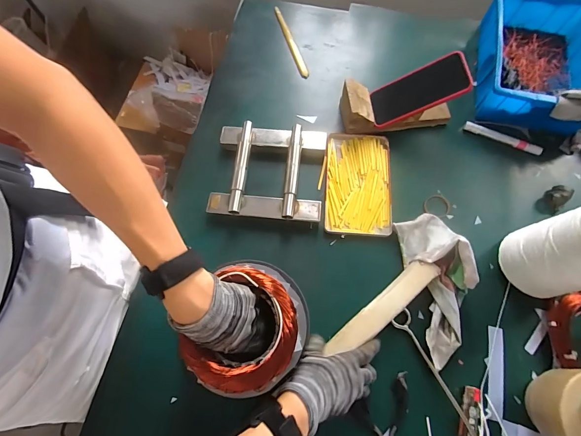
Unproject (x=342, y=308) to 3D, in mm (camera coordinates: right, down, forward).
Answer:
(82, 143, 483)

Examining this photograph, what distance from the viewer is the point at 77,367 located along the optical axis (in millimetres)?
407

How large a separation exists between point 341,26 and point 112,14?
1.203 metres

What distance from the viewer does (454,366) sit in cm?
46.0

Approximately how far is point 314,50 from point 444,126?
1.047 ft

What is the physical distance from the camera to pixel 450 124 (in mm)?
601

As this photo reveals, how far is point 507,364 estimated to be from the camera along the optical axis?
46.1 cm

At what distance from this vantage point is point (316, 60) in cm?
66.3

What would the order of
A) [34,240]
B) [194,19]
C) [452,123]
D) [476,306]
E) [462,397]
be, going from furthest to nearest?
[194,19]
[452,123]
[476,306]
[462,397]
[34,240]

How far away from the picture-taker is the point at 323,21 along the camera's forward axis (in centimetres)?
70.4

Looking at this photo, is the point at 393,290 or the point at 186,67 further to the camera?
the point at 186,67

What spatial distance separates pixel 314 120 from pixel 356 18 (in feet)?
0.971

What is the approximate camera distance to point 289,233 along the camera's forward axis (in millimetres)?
531

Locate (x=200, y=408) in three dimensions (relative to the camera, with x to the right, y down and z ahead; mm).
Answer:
(-129, 274, 442)

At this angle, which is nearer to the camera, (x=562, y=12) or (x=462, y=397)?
(x=462, y=397)

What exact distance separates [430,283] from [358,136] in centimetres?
29.5

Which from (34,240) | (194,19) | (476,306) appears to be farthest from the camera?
(194,19)

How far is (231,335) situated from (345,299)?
217 millimetres

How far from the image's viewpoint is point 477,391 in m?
0.438

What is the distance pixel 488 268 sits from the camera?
19.96 inches

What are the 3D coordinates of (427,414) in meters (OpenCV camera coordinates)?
(0.193, 0.277, 0.432)

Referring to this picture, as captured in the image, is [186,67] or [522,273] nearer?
[522,273]

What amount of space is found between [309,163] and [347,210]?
0.380 feet
